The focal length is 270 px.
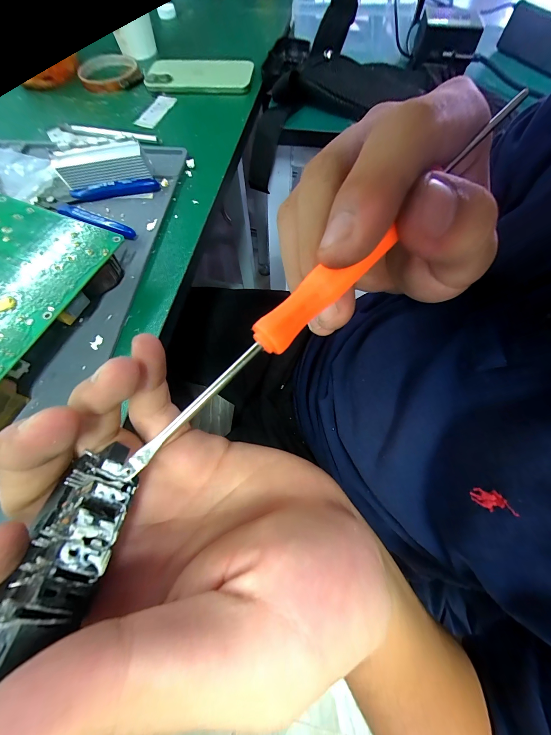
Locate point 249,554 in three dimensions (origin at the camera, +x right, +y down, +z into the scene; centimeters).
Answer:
(-0.7, 5.1, 7.4)

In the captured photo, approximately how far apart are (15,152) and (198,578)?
0.488 metres

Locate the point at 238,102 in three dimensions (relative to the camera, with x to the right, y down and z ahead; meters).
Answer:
(-0.052, -0.372, 0.382)

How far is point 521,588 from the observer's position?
165 mm

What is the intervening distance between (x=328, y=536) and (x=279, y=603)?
0.075 ft

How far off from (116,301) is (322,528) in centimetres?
24.2

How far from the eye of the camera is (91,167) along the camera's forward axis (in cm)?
27.4

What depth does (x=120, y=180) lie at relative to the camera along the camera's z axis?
28.2cm

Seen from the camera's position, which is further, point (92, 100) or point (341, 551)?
point (92, 100)

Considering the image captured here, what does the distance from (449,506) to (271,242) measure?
0.522 m

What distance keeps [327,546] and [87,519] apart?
0.214 feet

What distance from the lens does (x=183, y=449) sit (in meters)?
0.108

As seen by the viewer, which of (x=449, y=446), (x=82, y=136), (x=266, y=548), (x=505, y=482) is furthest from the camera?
(x=82, y=136)

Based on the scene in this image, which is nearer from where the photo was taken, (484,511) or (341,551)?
(341,551)

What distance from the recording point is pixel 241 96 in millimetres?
375

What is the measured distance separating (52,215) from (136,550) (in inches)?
11.23

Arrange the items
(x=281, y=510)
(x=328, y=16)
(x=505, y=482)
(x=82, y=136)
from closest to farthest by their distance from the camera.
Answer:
(x=281, y=510) < (x=505, y=482) < (x=82, y=136) < (x=328, y=16)

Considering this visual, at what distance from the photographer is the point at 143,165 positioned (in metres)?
0.281

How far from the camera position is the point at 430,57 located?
1.272ft

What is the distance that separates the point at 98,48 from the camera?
436mm

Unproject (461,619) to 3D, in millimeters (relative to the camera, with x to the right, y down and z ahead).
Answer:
(263, 356, 385)

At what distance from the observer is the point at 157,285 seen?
0.806ft

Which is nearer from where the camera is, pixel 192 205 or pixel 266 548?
pixel 266 548
